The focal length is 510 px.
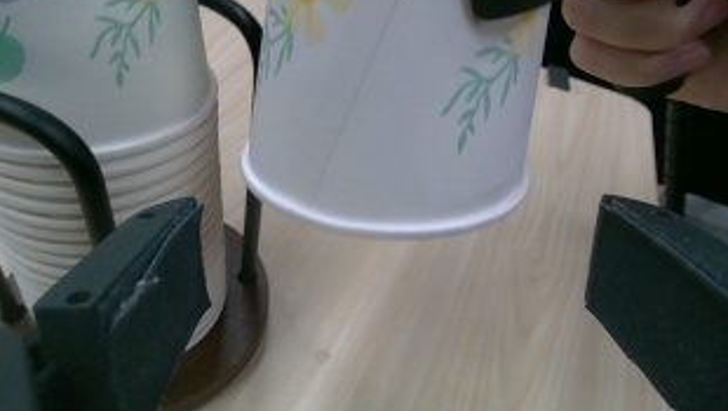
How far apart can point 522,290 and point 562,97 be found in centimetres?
25.5

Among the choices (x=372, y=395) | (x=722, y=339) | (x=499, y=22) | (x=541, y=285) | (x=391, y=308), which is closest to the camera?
(x=722, y=339)

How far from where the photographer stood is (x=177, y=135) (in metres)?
0.134

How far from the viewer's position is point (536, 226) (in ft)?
1.032

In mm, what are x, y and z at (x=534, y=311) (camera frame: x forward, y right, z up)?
(262, 86, -54)

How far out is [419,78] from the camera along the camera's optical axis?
0.301 ft

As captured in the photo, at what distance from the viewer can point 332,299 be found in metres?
0.243

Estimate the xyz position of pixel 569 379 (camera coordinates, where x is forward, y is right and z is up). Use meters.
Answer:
(0.236, 0.093, -0.079)

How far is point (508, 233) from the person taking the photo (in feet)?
0.998

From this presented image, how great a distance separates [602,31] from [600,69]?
0.054 ft

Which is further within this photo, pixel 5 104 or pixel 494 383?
pixel 494 383

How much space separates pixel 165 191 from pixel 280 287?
11.1 centimetres

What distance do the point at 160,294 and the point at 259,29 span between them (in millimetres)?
106

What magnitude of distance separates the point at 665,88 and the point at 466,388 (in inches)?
5.57

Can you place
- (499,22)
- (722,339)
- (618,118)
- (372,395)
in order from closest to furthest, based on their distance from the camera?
(722,339) < (499,22) < (372,395) < (618,118)

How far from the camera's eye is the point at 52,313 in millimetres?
61

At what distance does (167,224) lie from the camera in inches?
3.22

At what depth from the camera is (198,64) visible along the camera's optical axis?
0.137 m

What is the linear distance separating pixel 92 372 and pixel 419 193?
63mm

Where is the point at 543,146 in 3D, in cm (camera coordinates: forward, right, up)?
(38.7, 13.5, 4.4)

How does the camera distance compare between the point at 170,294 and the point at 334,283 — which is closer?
the point at 170,294

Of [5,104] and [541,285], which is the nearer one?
[5,104]

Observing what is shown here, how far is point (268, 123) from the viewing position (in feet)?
0.346
